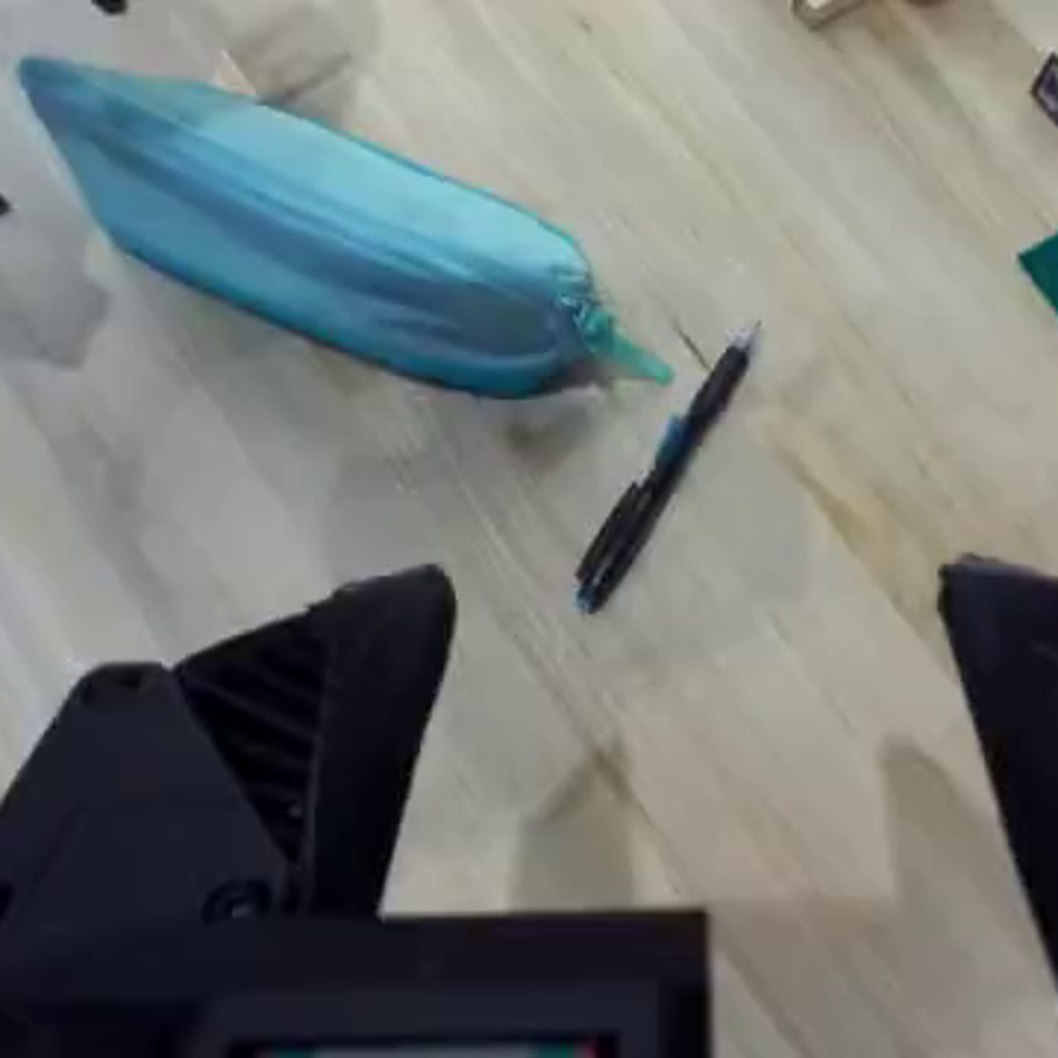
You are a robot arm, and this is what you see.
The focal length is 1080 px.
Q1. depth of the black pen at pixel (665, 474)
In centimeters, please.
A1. 45.0 centimetres, roughly.

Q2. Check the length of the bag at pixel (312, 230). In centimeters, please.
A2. It comes to about 27.2 centimetres.

